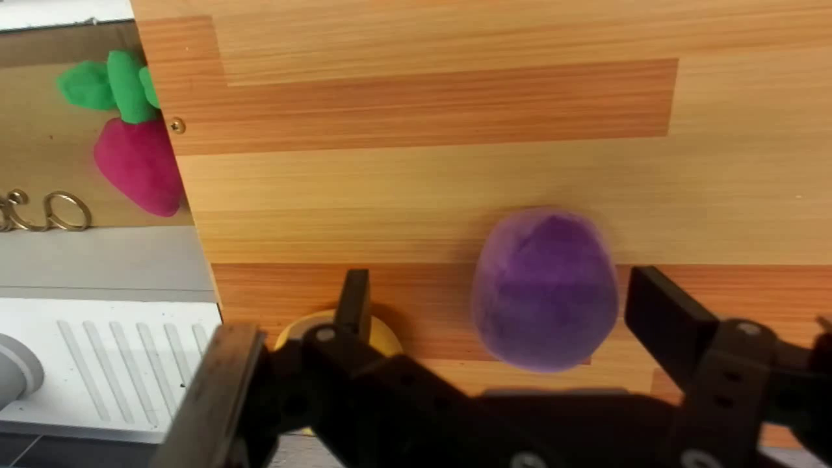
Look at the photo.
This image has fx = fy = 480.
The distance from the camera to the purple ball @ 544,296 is 0.19 meters.
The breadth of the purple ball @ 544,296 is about 0.06 meters.
